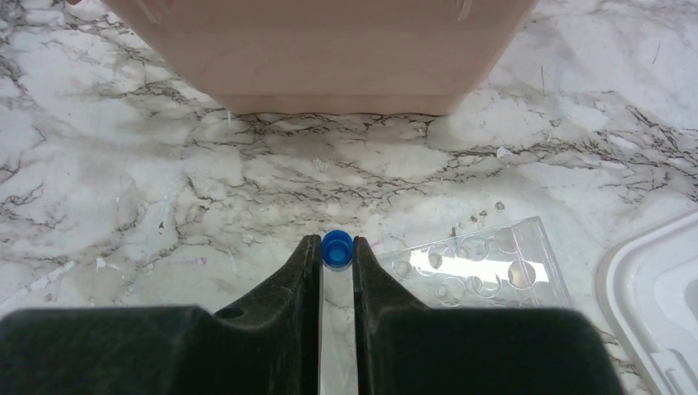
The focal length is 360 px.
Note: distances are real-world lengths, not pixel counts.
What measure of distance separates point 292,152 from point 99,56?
178 millimetres

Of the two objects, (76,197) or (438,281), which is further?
(76,197)

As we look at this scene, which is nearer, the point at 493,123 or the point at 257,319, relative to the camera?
the point at 257,319

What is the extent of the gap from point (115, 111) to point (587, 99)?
0.339 metres

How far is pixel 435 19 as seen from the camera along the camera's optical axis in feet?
0.440

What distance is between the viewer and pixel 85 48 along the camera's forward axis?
0.279m

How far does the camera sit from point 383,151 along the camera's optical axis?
24.3cm

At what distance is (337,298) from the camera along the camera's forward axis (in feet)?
0.723

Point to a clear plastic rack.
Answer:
(472,267)

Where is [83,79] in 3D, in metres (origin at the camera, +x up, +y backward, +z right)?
(0.093, -0.272, -0.206)

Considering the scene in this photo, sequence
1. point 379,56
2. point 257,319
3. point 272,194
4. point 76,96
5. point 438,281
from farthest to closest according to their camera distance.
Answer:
point 76,96 > point 272,194 > point 438,281 > point 379,56 > point 257,319

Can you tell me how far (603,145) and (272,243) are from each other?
228 mm

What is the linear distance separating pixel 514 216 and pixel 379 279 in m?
0.163

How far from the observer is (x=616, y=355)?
20.4 centimetres

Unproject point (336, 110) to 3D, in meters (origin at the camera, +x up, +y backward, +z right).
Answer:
(0.060, -0.239, -0.010)

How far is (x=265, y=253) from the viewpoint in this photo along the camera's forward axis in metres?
0.230

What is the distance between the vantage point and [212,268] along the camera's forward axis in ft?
0.754

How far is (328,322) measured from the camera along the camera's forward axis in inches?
8.55
